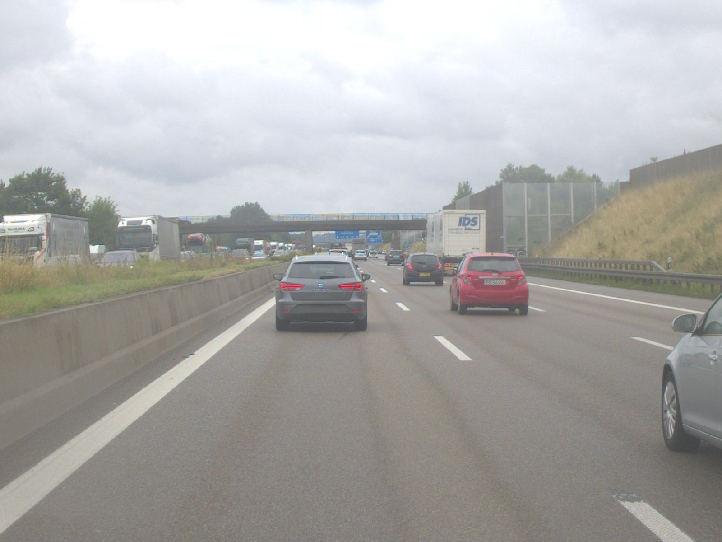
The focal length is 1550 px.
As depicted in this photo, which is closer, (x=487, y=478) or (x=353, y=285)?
(x=487, y=478)

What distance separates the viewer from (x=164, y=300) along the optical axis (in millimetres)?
21927

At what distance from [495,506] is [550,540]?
1.26m

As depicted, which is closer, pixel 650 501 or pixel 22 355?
pixel 650 501

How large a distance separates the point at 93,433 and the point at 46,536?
4.48m

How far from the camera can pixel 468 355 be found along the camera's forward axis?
2225cm

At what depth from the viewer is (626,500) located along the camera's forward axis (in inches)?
372

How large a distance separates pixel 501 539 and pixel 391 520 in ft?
2.56

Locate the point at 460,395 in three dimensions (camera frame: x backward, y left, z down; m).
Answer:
(-16.25, -1.04, 1.30)

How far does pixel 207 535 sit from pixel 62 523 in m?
0.87

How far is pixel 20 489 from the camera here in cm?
975

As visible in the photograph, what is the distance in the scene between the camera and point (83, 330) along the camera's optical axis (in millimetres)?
15420

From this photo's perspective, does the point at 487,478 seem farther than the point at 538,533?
Yes

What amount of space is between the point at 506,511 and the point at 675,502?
109 cm

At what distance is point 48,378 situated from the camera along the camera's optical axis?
13286mm

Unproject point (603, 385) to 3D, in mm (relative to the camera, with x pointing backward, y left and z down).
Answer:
(-17650, -2768, 1289)

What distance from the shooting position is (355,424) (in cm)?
1354

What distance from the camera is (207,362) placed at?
66.7 feet

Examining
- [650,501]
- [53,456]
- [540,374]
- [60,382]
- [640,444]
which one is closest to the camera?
[650,501]

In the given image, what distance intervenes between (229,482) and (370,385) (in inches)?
292

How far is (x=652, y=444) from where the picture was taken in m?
12.3

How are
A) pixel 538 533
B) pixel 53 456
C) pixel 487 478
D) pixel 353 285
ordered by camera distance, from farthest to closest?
pixel 353 285, pixel 53 456, pixel 487 478, pixel 538 533

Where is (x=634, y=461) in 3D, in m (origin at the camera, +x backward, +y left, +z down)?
(-11.44, -2.02, 1.40)
